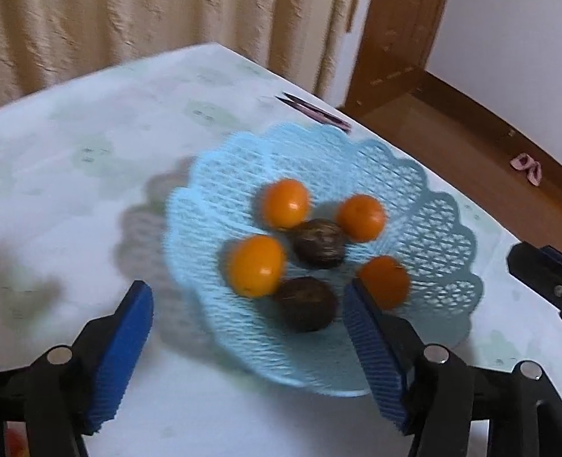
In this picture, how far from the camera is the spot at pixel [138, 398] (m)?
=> The camera is 0.180 m from the spot at pixel [138, 398].
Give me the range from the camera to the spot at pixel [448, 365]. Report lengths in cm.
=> Maybe 7.3 cm.
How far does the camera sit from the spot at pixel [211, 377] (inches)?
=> 7.8 in.
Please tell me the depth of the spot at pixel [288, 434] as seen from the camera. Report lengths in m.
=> Depth: 0.183 m.
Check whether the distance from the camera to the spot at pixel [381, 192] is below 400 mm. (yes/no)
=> yes
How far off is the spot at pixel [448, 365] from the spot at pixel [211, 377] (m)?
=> Somewhere around 0.161 m.
